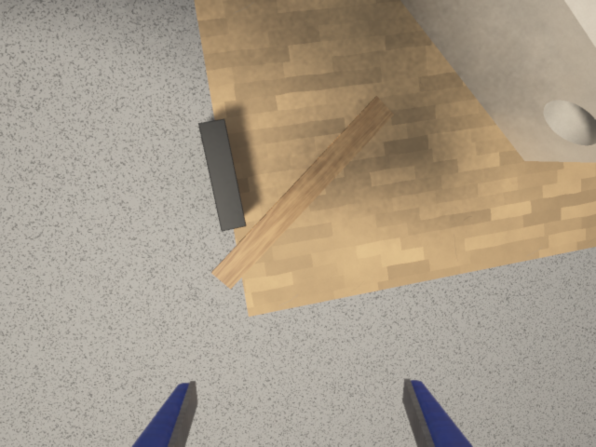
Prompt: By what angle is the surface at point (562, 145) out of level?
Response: 90°.

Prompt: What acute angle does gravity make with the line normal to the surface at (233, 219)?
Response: 0°.

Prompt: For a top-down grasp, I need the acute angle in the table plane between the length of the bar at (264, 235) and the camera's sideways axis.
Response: 46°.

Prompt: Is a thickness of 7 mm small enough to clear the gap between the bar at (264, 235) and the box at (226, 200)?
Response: Yep.

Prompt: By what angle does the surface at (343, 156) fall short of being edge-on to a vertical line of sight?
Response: 90°.

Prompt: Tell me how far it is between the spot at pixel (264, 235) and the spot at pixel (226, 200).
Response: 67 mm.

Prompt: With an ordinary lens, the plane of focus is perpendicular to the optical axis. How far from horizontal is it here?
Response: 14°.

